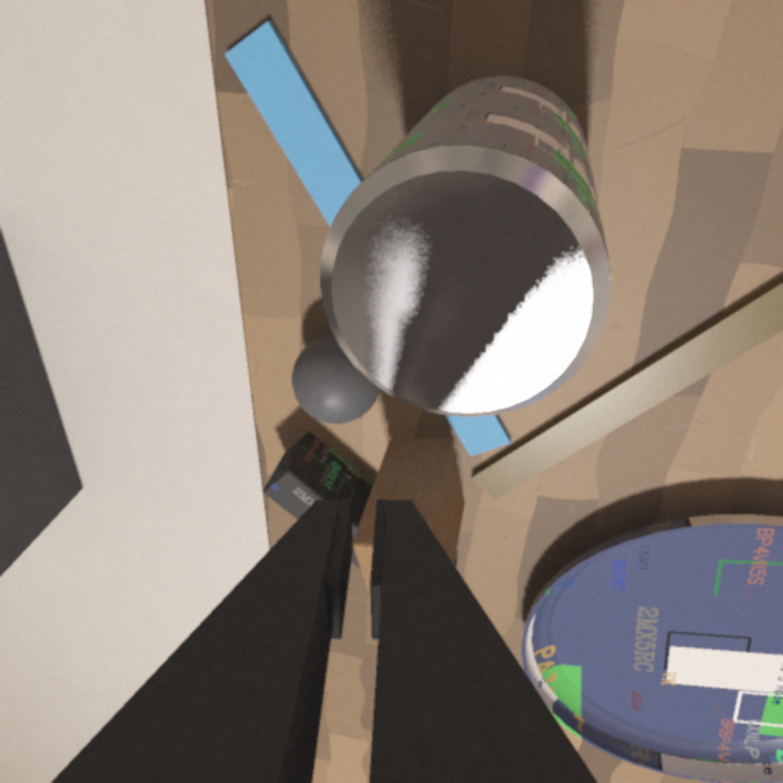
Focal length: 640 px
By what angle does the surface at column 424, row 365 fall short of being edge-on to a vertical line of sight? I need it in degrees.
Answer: 90°
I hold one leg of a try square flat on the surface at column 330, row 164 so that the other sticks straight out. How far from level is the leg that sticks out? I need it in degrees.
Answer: 90°
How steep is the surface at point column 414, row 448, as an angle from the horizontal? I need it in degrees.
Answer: 90°
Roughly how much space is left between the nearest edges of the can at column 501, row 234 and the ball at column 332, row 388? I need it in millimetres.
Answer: 55 millimeters
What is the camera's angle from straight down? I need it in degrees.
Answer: 35°
